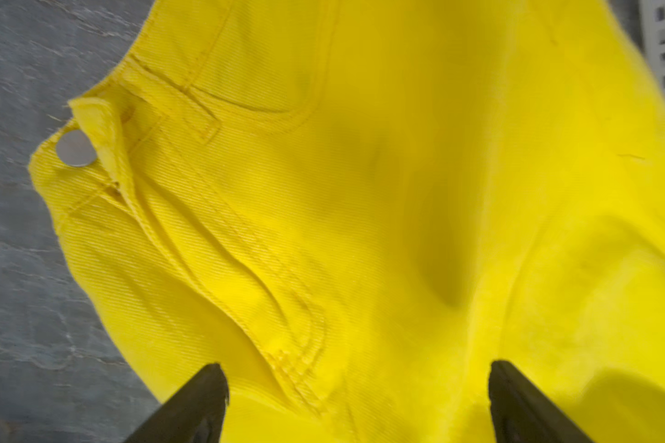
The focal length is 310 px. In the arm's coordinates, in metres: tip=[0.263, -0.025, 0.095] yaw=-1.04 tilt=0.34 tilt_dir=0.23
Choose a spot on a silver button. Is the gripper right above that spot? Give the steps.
Silver button: at (76, 151)
Where the gripper would land: (333, 285)
Offset right in the image ≈ -0.117 m
Offset up in the image ≈ 0.067 m
Image right, in the arm's axes = (cos(yaw), sin(yaw)) = (cos(-1.04), sin(-1.04)) = (0.506, -0.862)
Image up, in the arm's axes = (-sin(yaw), cos(yaw)) = (0.862, 0.506)
Move = offset right × image right + offset up × image up = -0.117 × (0.506, -0.862) + 0.067 × (0.862, 0.506) = (-0.001, 0.135) m
New position = tip + move = (0.263, -0.025) + (-0.001, 0.135) = (0.262, 0.110) m
Length of the move = √((-0.001)² + 0.135²) = 0.135 m
Lined up (within 0.02 m)? 0.135 ≥ 0.02, so no
